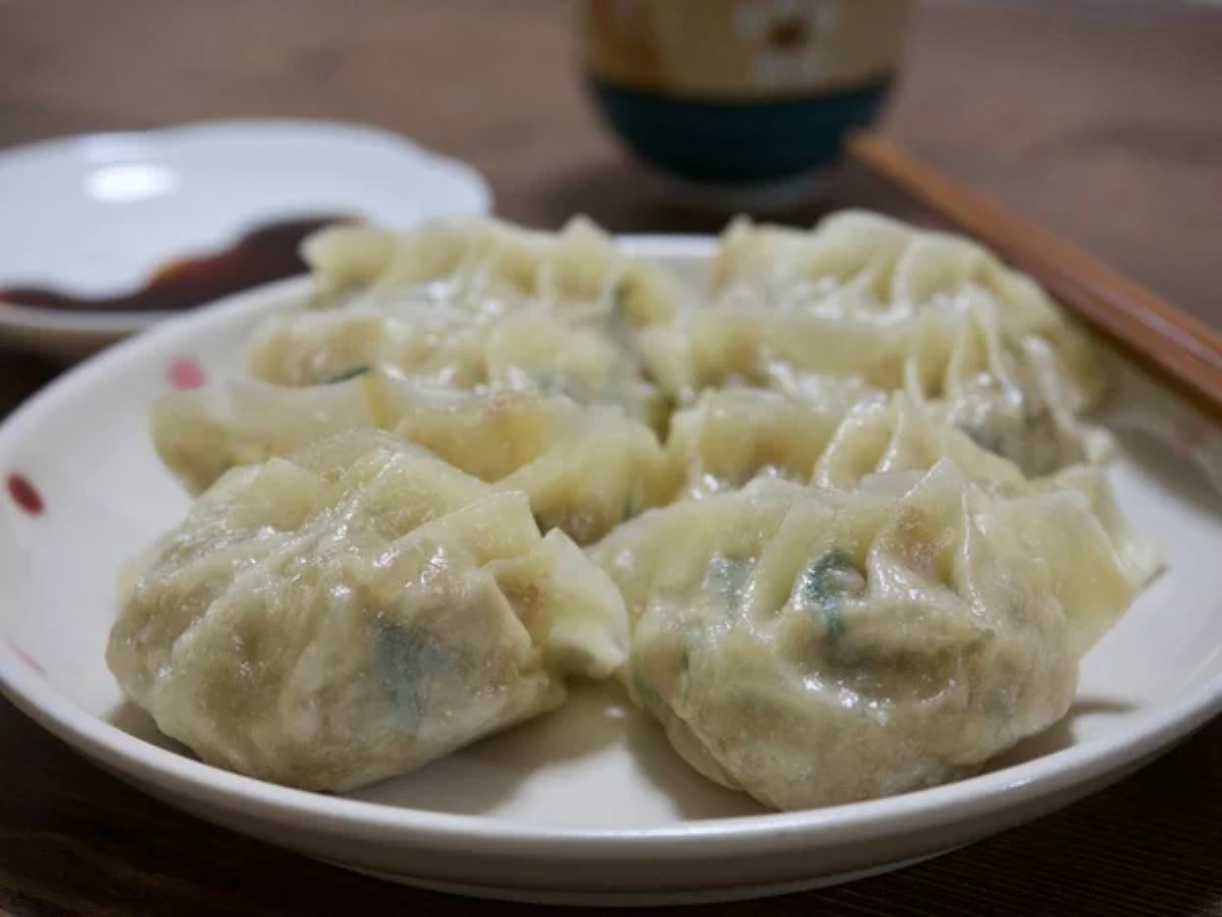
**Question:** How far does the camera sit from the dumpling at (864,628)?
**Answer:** Approx. 29.1 cm.

